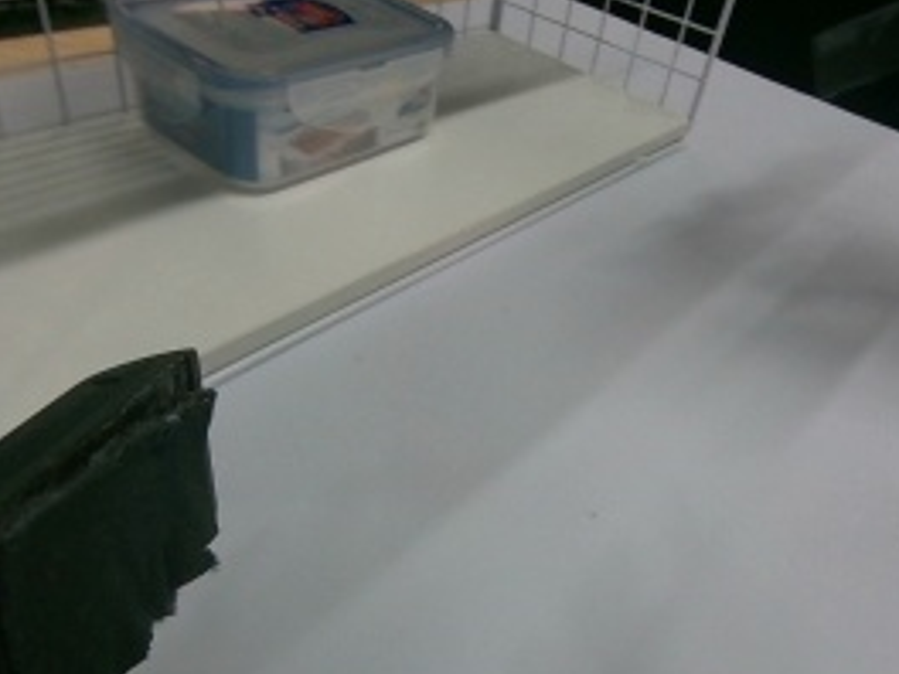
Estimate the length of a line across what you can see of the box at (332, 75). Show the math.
Physical span ≈ 12.8 cm
Edges: (138, 100), (443, 62)
Span in the image = √((443 − 138)² + (100 − 62)²) = 307 px
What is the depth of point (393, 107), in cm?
32.3
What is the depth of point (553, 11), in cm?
57.1
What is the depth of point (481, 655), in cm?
18.4
